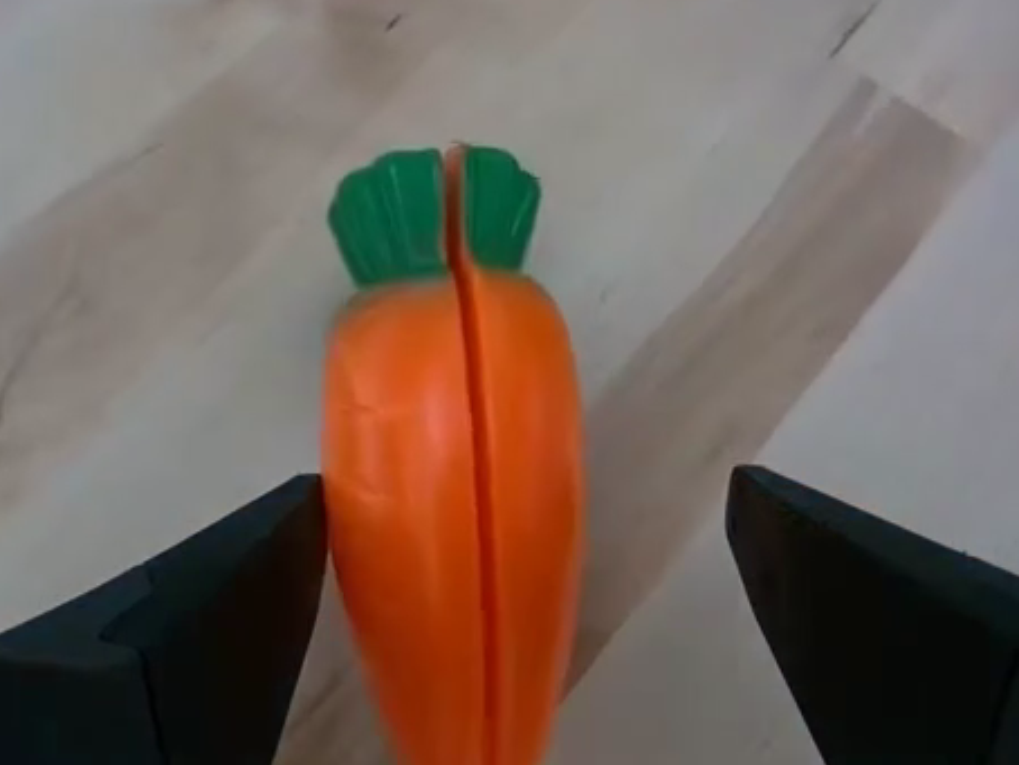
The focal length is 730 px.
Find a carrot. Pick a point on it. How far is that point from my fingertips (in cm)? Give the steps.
Where the fingertips would meet: at (525, 503), depth ≈ 11.0 cm
Carrot: at (456, 535), depth ≈ 8.9 cm
Forward = object depth - fingertip depth = 8.9 - 11.0 = -2.1 cm
Right of the fingertips ≈ -1.0 cm
Down from the fingertips ≈ 0.0 cm
Total distance = √(forward² + right² + down²) = √((-2.1)² + (-1.0)² + 0.0²) = 2.3 cm
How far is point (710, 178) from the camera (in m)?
0.147
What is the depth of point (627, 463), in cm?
12.6
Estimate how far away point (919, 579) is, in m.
0.069
